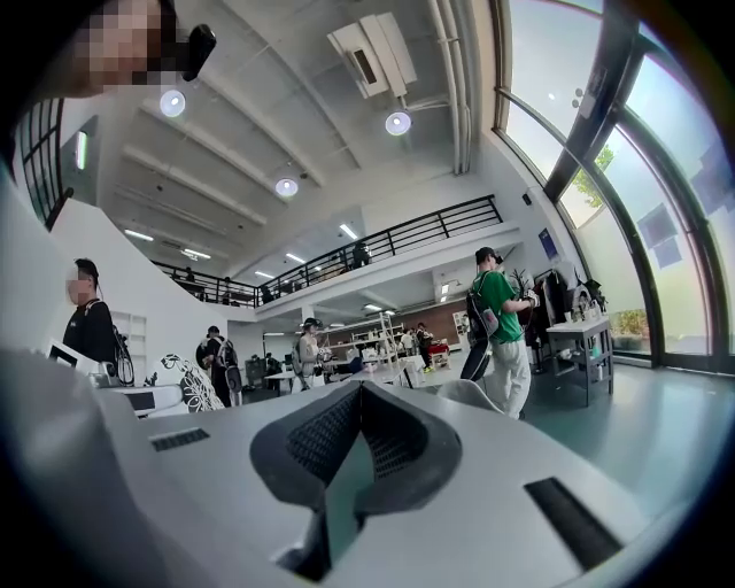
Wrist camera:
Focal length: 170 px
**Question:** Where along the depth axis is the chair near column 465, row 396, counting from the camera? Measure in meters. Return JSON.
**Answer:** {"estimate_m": 0.89}

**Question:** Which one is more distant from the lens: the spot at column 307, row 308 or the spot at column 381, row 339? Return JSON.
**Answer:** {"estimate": "spot at column 307, row 308"}

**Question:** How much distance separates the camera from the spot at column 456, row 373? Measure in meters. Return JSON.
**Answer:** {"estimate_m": 4.06}

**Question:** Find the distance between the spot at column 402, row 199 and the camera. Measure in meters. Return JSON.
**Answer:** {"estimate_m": 4.14}

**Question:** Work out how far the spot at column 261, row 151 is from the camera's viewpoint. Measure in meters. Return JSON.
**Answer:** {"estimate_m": 3.57}

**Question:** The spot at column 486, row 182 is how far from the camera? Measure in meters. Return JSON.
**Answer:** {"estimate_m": 3.09}

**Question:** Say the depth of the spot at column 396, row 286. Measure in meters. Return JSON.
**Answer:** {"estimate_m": 5.10}

